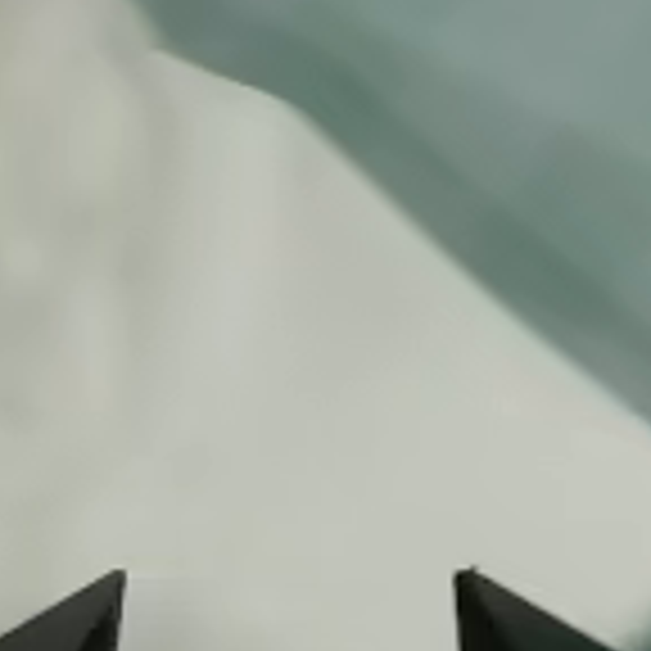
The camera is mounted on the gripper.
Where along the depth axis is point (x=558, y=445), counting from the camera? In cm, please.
It's about 28 centimetres away.
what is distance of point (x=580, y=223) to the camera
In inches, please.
Around 11 inches.
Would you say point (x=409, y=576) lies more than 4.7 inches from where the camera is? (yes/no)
Yes
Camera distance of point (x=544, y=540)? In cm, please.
That's 28 centimetres.
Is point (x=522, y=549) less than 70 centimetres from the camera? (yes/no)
Yes
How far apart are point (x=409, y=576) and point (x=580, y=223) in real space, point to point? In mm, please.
105 millimetres or so.
